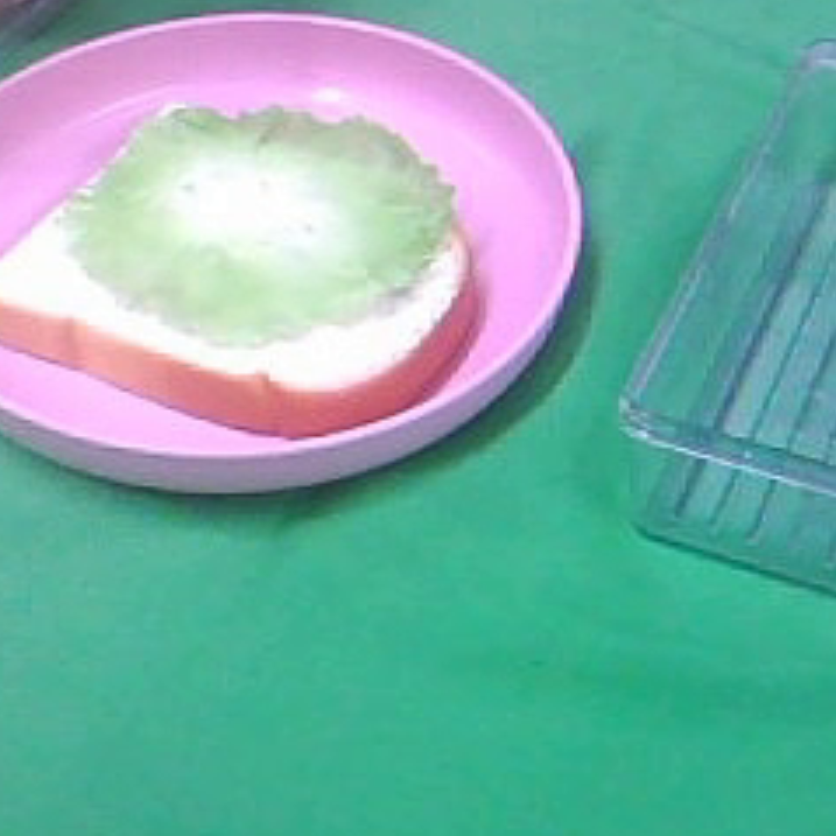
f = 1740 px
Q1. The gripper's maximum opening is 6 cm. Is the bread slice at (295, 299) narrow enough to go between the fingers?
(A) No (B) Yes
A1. (A) No

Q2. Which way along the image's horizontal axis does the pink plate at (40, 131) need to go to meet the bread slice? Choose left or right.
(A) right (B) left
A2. (A) right

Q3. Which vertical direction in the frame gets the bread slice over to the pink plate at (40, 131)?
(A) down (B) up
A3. (B) up

